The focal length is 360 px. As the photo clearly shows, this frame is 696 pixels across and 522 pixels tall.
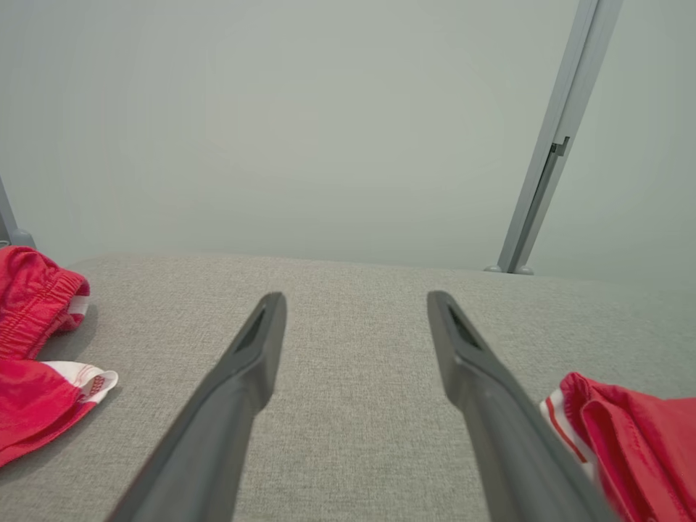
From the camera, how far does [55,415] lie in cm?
19.0

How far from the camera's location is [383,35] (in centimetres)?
55.6

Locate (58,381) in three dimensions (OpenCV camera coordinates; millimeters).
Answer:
(-170, 71, 206)

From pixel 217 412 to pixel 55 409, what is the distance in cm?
19.4

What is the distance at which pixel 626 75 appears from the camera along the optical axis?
57.1 centimetres

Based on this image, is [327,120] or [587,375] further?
[327,120]

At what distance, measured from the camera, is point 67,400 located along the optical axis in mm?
198

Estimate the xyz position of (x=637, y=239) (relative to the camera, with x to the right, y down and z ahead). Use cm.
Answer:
(60.5, -4.6, 70.5)

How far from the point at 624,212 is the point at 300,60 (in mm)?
673

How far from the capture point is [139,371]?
240 millimetres

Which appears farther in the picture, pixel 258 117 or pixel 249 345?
pixel 258 117

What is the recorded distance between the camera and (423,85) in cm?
58.6

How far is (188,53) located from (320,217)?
335 mm

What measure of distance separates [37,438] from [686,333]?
1.693ft

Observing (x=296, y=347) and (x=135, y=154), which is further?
(x=135, y=154)

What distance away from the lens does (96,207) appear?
692 mm

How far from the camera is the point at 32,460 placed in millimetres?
181

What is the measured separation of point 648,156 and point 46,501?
899mm

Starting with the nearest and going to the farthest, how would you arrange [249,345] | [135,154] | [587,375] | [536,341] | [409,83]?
[249,345] → [587,375] → [536,341] → [409,83] → [135,154]

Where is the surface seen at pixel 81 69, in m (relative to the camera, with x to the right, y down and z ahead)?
(-0.428, -0.307, 0.583)

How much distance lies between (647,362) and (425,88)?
0.499 m

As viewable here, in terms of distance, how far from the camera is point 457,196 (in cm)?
66.9

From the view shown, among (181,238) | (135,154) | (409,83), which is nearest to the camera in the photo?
(409,83)
